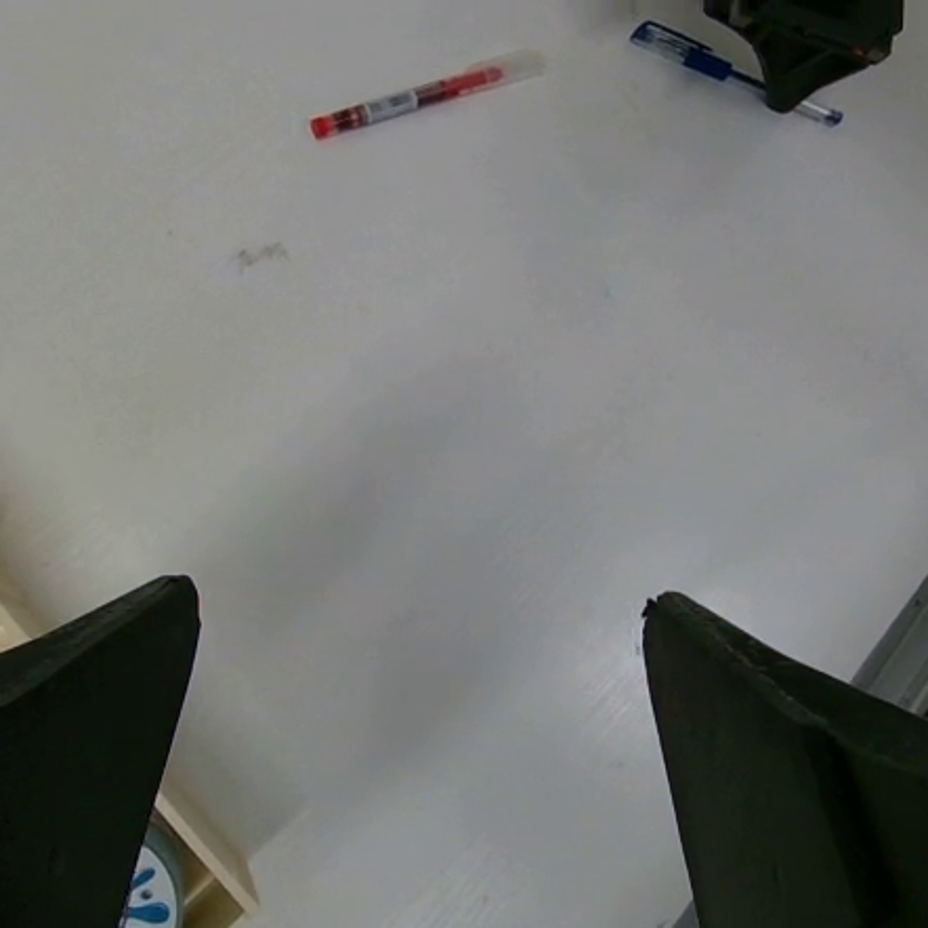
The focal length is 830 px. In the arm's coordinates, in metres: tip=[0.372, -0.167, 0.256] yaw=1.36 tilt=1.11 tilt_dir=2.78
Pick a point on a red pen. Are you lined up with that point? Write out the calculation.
Red pen: pixel (513, 68)
Spot straight below the gripper: (289, 649)
Gap right in the picture ~ 0.108 m
Gap up in the picture ~ 0.323 m
Picture right, in the arm's axes = (cos(yaw), sin(yaw)) = (cos(1.36), sin(1.36)) = (0.209, 0.978)
Picture up, in the arm's axes = (-sin(yaw), cos(yaw)) = (-0.978, 0.209)
Move = gap right * picture right + gap up * picture up = 0.108 * (0.209, 0.978) + 0.323 * (-0.978, 0.209) = (-0.293, 0.173) m
New position = tip + move = (0.372, -0.167) + (-0.293, 0.173) = (0.079, 0.006) m
Distance to move = sqrt((-0.293)**2 + 0.173**2) = 0.340 m
Lined up (within 0.02 m)? 0.340 >= 0.02, so no
